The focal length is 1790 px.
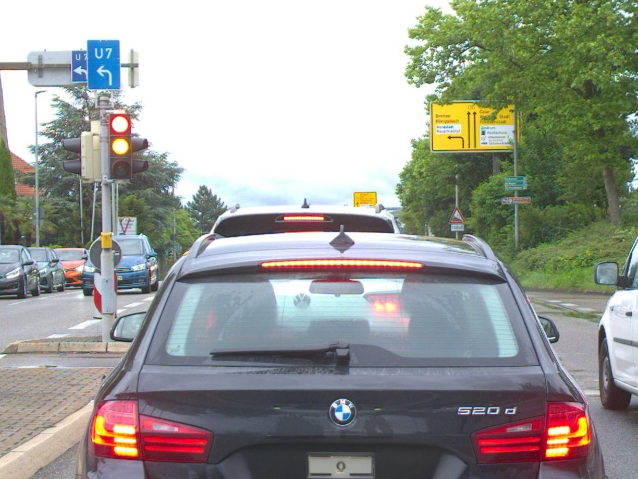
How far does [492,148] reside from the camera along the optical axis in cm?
7023

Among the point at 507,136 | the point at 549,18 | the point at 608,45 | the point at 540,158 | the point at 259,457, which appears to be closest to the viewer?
the point at 259,457

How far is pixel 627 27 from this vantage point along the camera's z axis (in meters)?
52.7

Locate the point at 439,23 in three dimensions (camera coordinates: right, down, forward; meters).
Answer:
(3.79, -6.77, 56.35)

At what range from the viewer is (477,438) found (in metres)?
5.55

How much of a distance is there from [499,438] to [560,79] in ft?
168

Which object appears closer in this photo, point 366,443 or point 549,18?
point 366,443

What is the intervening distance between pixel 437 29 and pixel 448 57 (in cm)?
199

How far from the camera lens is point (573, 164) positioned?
2554 inches

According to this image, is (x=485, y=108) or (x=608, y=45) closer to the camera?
(x=608, y=45)

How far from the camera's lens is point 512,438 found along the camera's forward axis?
5368 millimetres

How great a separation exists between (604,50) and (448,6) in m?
6.66

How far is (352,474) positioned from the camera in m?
5.46

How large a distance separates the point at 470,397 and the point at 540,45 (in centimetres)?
5434

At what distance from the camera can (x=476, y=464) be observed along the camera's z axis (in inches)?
219

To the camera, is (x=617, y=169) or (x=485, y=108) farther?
(x=485, y=108)

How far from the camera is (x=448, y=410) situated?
5.46 meters

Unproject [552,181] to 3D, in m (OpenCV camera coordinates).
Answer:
(8.42, -2.09, 64.37)

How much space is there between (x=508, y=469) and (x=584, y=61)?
50801 millimetres

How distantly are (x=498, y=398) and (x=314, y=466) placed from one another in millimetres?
610

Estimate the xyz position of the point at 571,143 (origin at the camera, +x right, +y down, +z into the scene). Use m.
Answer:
(9.22, -3.50, 65.00)

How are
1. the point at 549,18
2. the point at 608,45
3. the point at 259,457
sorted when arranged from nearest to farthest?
the point at 259,457
the point at 608,45
the point at 549,18

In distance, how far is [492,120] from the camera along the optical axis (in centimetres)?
7018
